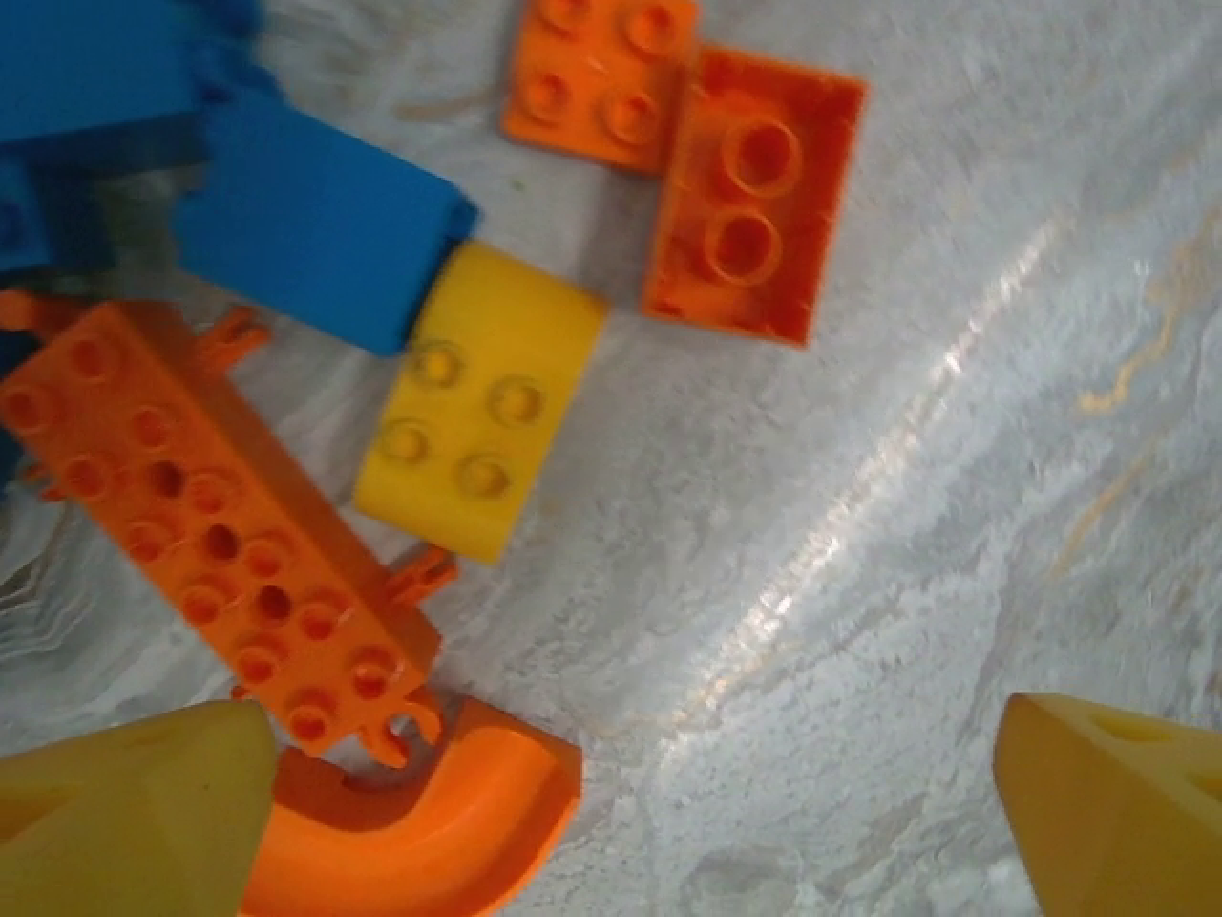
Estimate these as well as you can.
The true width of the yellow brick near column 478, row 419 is 3.2 cm.
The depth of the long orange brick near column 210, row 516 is 14.3 cm.
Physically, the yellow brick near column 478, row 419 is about 5.8 cm in length.
